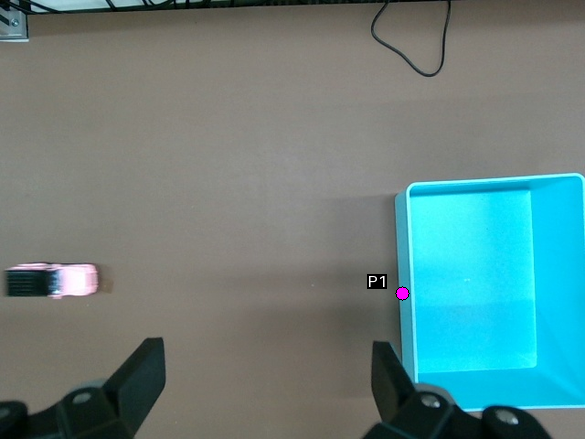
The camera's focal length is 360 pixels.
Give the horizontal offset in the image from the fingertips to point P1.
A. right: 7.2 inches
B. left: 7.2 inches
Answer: A
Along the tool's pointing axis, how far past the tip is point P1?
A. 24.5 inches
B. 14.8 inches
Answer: B
